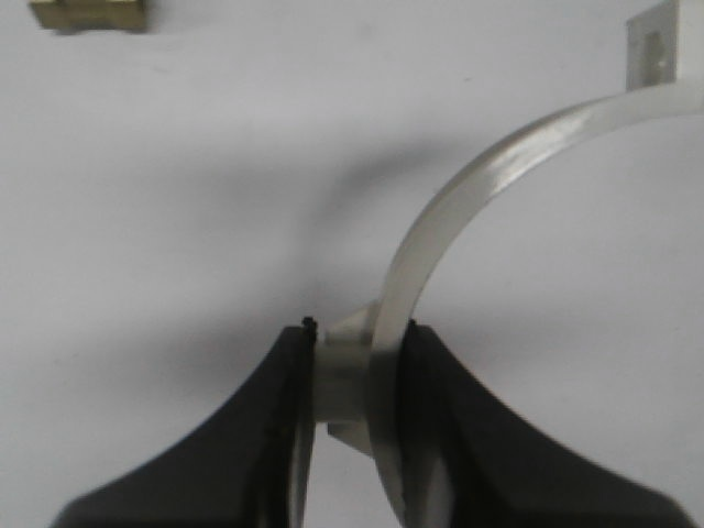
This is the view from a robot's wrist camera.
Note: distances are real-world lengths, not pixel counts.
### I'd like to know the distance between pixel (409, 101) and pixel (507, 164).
About 0.122 m.

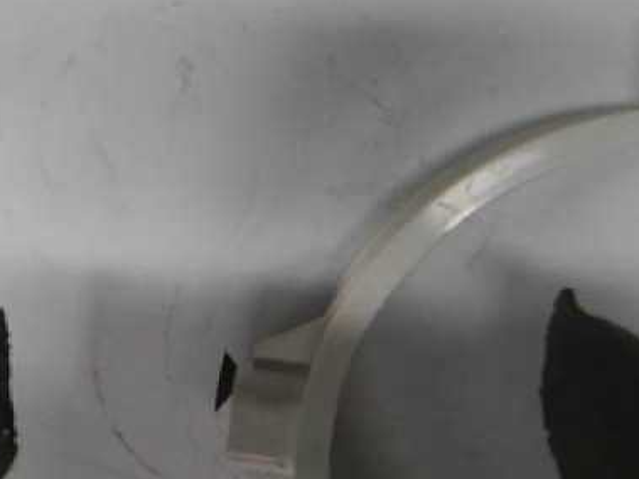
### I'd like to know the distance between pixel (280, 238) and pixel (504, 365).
About 0.048 m.

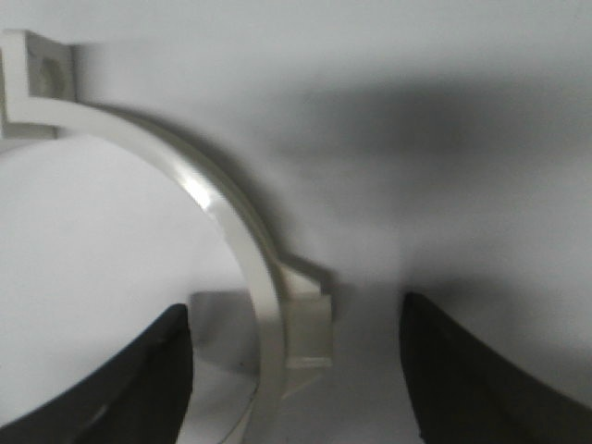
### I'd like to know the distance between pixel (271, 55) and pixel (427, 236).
About 0.062 m.

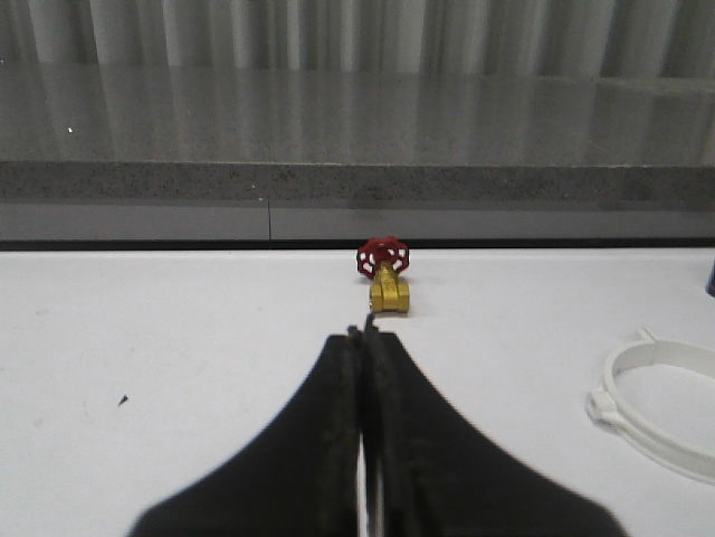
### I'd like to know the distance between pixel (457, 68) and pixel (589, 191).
About 0.597 m.

